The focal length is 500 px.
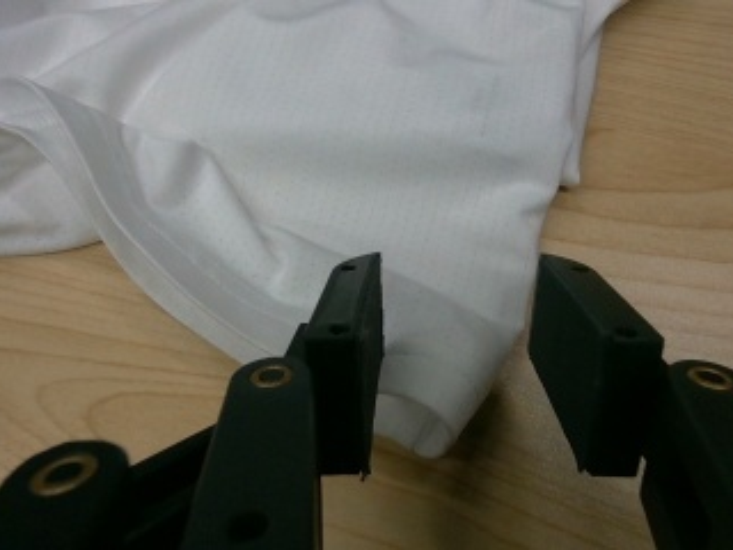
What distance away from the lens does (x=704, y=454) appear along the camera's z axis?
5.3cm

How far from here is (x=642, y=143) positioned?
15.3cm

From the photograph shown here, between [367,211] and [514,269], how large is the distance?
4.1cm

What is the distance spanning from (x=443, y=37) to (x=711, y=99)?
0.094 meters

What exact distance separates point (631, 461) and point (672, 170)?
110mm

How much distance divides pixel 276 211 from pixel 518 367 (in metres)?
0.076

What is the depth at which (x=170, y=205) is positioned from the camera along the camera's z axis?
5.27 inches

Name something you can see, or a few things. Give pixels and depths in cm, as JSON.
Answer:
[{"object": "white T-shirt", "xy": [383, 173], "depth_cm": 13.6}]

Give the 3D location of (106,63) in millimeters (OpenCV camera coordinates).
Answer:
(-78, -64, 156)

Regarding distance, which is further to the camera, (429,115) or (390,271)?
(429,115)

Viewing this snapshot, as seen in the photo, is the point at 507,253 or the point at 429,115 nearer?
the point at 507,253

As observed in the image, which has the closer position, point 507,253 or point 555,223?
point 507,253

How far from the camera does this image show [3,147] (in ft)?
0.447

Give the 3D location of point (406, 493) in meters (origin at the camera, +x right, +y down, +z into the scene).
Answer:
(0.009, 0.049, 0.110)

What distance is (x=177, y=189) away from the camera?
137 millimetres

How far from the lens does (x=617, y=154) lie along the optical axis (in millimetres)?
151

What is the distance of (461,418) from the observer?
0.102 m

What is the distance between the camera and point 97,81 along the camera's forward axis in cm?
15.5
